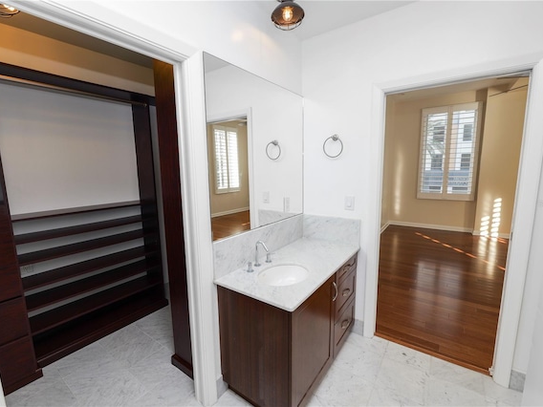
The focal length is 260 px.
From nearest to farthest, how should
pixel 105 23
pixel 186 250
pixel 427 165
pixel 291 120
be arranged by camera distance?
pixel 105 23 < pixel 186 250 < pixel 291 120 < pixel 427 165

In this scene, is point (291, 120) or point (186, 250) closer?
point (186, 250)

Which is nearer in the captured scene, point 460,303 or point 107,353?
point 107,353

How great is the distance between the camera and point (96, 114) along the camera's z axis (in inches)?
100

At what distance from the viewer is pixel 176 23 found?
4.33ft

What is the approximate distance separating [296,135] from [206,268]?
4.85 ft

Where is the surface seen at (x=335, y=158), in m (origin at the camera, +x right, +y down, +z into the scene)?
(0.56, -0.40, 2.29)

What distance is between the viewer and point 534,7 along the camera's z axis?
1.53m

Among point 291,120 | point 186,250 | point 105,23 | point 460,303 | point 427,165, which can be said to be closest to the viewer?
point 105,23

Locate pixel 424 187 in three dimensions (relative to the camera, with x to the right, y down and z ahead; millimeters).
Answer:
(3342, -342, 5710)

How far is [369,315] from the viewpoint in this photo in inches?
90.7

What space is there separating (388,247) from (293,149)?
318 centimetres

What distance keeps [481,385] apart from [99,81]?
4.06 m

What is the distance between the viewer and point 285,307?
131 centimetres

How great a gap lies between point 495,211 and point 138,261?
6.18 metres

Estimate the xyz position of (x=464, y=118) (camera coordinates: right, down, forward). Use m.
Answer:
(3.76, -1.65, 5.14)

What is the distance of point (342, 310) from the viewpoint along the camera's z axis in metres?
2.06

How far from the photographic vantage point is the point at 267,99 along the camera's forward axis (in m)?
2.10

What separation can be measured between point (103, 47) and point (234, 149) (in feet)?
5.68

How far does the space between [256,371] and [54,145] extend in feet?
8.28

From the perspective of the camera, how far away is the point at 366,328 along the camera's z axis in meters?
2.32

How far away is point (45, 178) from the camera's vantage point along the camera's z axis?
88.9 inches

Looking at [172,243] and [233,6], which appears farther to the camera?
[172,243]
